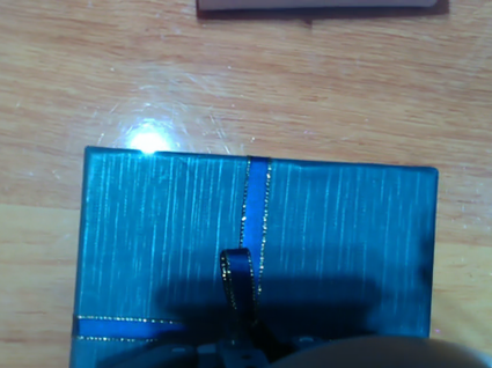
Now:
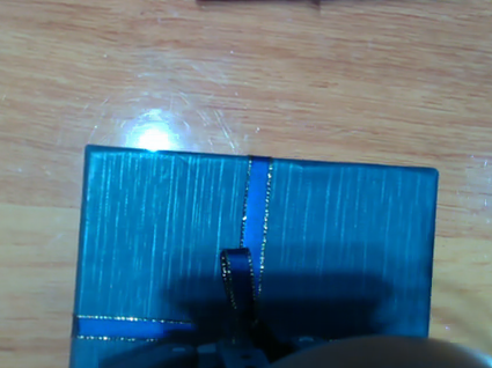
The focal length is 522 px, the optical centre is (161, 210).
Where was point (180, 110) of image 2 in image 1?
[180, 120]
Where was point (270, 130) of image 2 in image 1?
[264, 139]
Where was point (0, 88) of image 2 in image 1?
[14, 97]
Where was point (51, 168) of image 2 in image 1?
[60, 172]
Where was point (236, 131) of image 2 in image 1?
[233, 140]
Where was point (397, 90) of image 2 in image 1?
[382, 105]
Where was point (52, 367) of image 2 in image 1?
[60, 358]
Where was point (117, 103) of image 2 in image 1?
[122, 113]
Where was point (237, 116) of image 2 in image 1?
[234, 126]
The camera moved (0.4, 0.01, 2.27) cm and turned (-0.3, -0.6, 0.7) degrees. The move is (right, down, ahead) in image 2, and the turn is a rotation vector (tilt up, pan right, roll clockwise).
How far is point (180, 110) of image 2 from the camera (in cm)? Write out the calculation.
Same point in image 1: (180, 120)
Lens distortion: small
Corrected for the turn = (180, 120) rotated by (0.3, 0.6, -0.7) degrees = (184, 117)
Shift in y = 117 - 110 = 7 px, too small to triangulate
Depth by eye ~ 30.6 cm
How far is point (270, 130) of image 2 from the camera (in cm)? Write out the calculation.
Same point in image 1: (264, 139)
Lens distortion: small
Corrected for the turn = (264, 139) rotated by (0.3, 0.6, -0.7) degrees = (269, 135)
Shift in y = 135 - 130 = 5 px, too small to triangulate
Depth by eye ~ 30.5 cm
